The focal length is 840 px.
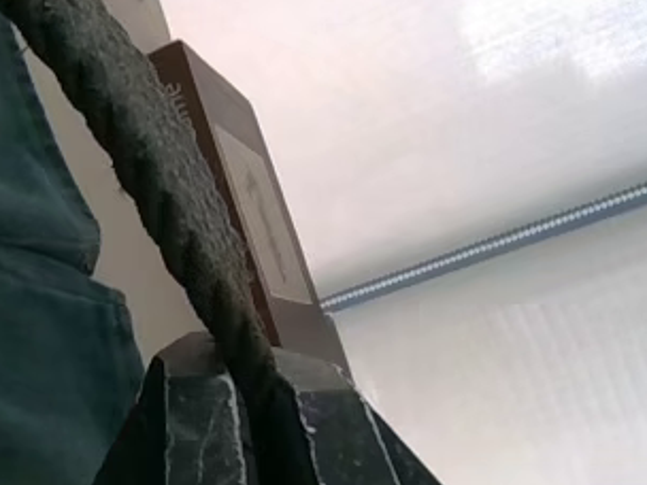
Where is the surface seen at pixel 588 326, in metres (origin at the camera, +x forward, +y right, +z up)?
(0.844, 0.248, -0.081)

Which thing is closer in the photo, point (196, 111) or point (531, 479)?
point (196, 111)

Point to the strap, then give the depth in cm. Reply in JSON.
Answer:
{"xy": [118, 98], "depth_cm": 6.9}

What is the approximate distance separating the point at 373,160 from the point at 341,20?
15.2 centimetres

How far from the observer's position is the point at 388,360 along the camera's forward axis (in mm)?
856

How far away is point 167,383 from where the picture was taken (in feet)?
0.249

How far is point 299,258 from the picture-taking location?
0.720 m

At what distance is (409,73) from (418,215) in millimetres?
146

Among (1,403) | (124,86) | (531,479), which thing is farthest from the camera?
(531,479)

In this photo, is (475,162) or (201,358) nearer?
(201,358)

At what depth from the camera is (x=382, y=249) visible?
0.867 meters

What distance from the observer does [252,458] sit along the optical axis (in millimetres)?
72

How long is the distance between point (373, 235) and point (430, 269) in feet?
0.216

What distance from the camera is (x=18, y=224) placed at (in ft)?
1.056

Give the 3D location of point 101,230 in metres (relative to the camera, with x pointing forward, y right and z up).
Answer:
(0.400, -0.108, 0.005)

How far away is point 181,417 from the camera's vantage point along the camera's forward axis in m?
0.071

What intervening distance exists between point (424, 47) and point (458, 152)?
0.369ft

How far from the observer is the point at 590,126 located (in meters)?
0.865
